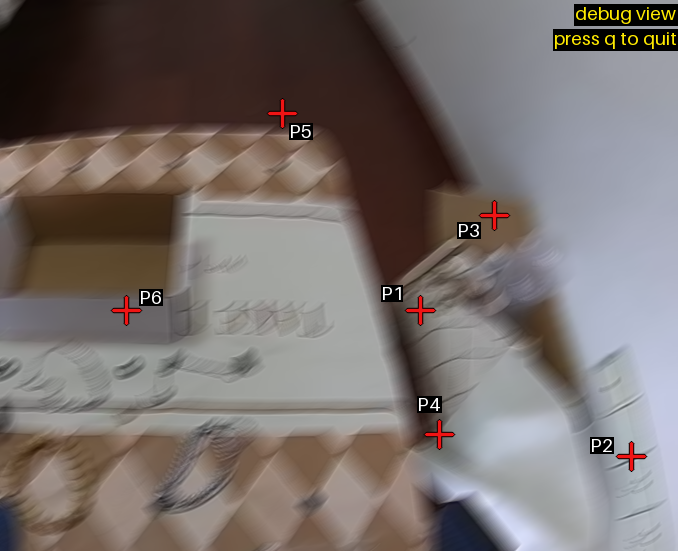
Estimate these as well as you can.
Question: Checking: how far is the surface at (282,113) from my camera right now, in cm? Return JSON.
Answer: {"estimate_cm": 143.6}

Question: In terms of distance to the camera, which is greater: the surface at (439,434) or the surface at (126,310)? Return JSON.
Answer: {"estimate": "surface at (439,434)"}

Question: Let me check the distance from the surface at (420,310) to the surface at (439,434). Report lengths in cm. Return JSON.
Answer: {"estimate_cm": 21.2}

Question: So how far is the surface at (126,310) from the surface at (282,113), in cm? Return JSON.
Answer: {"estimate_cm": 117.8}

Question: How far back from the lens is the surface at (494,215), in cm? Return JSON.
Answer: {"estimate_cm": 98.3}

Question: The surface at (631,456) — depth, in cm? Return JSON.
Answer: {"estimate_cm": 69.9}

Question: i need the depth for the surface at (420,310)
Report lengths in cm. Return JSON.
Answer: {"estimate_cm": 85.4}

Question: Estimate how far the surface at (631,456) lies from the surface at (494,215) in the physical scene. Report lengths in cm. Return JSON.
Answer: {"estimate_cm": 52.7}

